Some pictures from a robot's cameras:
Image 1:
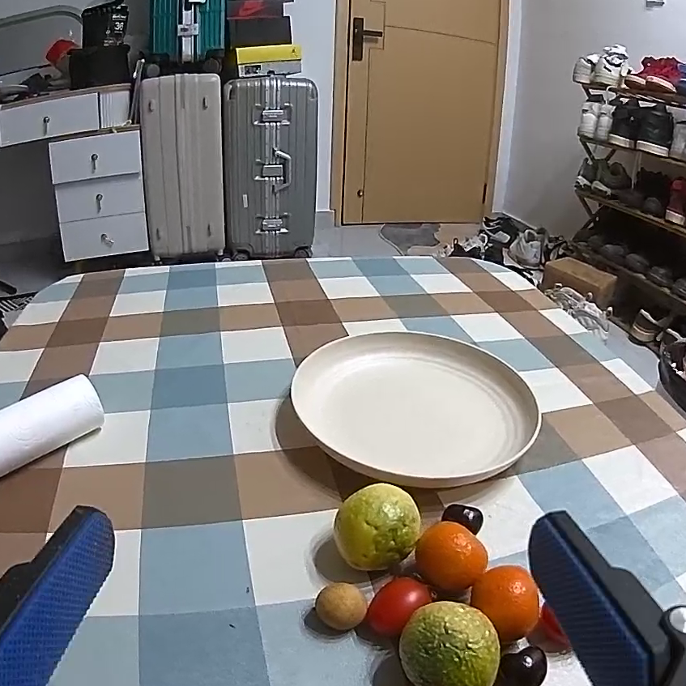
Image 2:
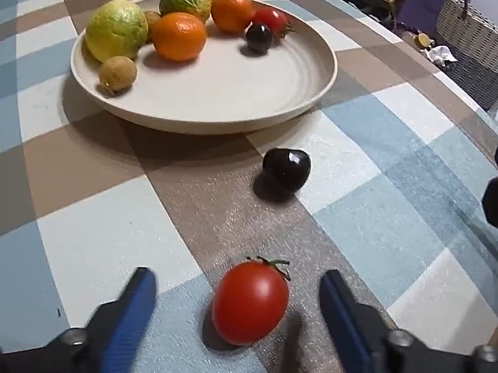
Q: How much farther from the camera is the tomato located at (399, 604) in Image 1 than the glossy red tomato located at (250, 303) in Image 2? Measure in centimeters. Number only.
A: 11.5
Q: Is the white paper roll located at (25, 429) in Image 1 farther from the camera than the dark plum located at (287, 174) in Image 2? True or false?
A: True.
